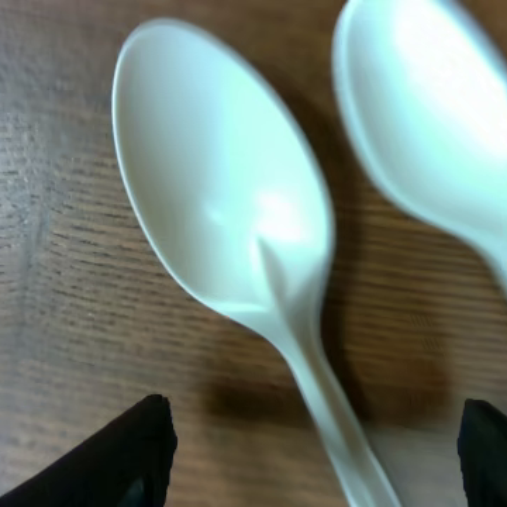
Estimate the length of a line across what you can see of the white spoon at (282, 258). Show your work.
Physical size: about 3.1 cm
Edges: (197, 299), (332, 235)
Apparent size = sqrt((332 - 197)^2 + (299 - 235)^2) = 149 px
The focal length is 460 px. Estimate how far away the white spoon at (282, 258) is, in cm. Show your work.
Depth = focal length * physical size / apparent size = 460 * 3.1 / 149 = 9.6 cm
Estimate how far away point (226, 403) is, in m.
0.106
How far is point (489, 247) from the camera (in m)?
0.097
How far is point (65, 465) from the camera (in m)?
0.064
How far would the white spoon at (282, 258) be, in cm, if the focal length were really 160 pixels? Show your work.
Depth = focal length * physical size / apparent size = 160 * 3.1 / 149 = 3.3 cm
